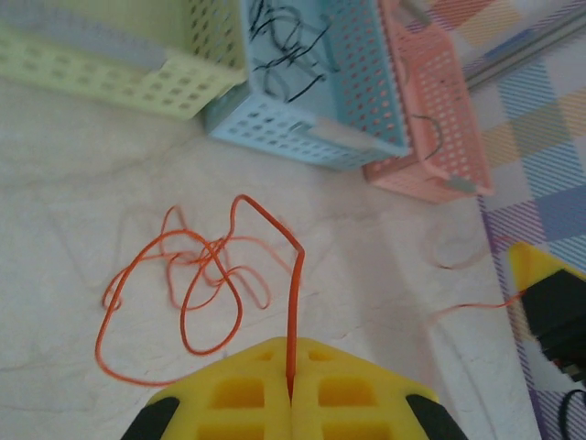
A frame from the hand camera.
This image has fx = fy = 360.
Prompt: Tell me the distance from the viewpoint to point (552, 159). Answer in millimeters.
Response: Looks like 681 mm.

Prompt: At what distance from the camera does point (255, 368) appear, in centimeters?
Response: Close to 7.4 cm.

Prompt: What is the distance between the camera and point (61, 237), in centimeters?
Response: 22.7 cm.

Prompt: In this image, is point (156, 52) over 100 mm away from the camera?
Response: yes

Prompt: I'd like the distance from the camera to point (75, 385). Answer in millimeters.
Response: Close to 210 mm.

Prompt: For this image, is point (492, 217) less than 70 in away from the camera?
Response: yes

